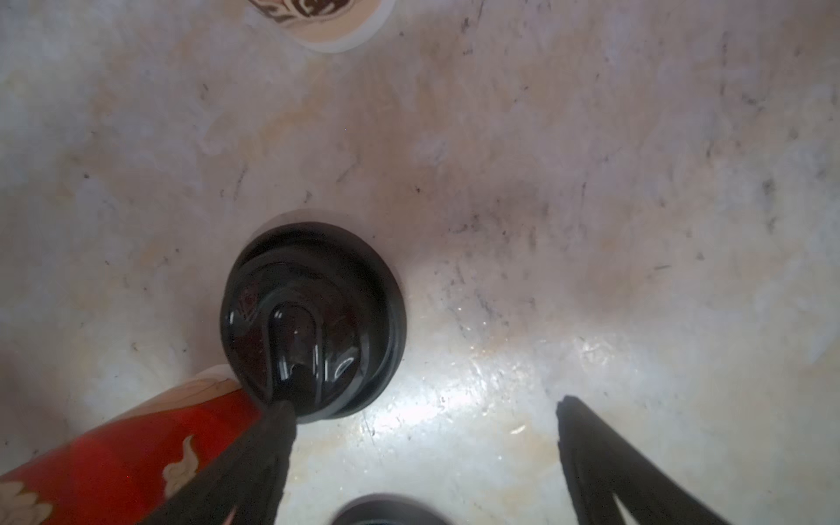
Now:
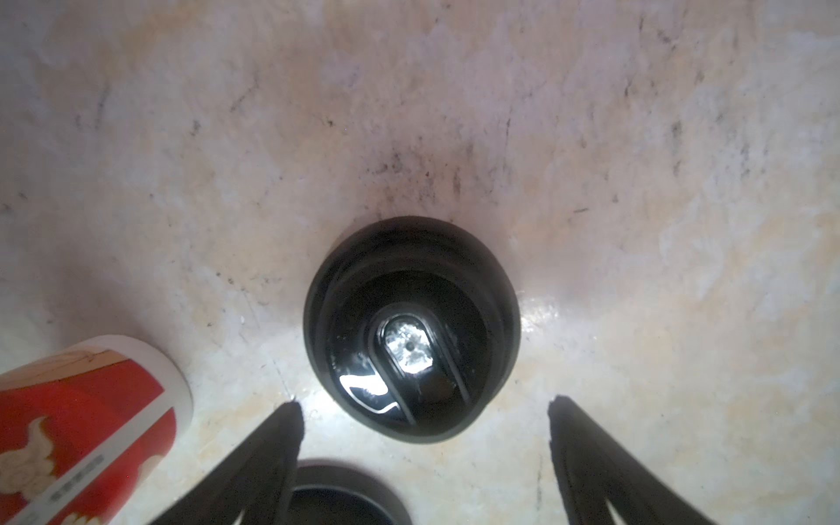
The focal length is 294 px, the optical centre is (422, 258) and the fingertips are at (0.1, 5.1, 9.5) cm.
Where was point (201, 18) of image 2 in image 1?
[318, 112]
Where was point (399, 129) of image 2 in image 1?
[479, 193]
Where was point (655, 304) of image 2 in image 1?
[753, 366]
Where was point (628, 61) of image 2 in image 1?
[710, 124]
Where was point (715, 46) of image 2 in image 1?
[809, 105]
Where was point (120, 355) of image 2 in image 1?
[237, 383]
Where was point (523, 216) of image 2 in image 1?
[599, 272]
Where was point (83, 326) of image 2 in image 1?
[208, 355]
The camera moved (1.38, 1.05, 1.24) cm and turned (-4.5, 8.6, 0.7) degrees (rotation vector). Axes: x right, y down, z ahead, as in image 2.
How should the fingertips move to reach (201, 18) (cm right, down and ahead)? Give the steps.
Same point in image 1: (318, 112)
Lens distortion: small
With the camera's turn undone = (318, 112) rotated by (4.5, -8.6, -0.7) degrees = (257, 72)
Shift in x = 257 - 201 = 56 px
Pixels from centre = 257 - 422 = -165 px
Depth = (focal length · move right - pixels from centre · move ahead) / shift = (294 · 1.38 - (-165) · 1.24) / 56 = (405.72 - (-204.6)) / 56 = 610.32 / 56 = 10.9 cm
Right of the camera ≈ -8.3 cm
Down from the camera ≈ -8.3 cm
Offset = (right, down, depth) - fingertips = (-8.3, -8.3, 10.9) - (0.1, 5.1, 9.5) = (-8.4, -13.4, 1.4) cm
Between the fingers? no
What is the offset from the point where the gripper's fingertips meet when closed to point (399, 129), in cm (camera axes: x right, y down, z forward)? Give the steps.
Same point in image 1: (479, 193)
Lens distortion: small
With the camera's turn undone = (479, 193) rotated by (4.5, -8.6, -0.7) degrees = (434, 169)
Shift in y = 169 - 129 = 40 px
Pixels from centre = 169 - 258 = -89 px
Depth = (focal length · move down - pixels from centre · move ahead) / shift = (294 · 1.05 - (-89) · 1.24) / 40 = (308.7 - (-110.36)) / 40 = 419.06 / 40 = 10.5 cm
Right of the camera ≈ -0.9 cm
Down from the camera ≈ -4.3 cm
Offset = (right, down, depth) - fingertips = (-0.9, -4.3, 10.5) - (0.1, 5.1, 9.5) = (-1.0, -9.4, 1.0) cm
Between the fingers? no
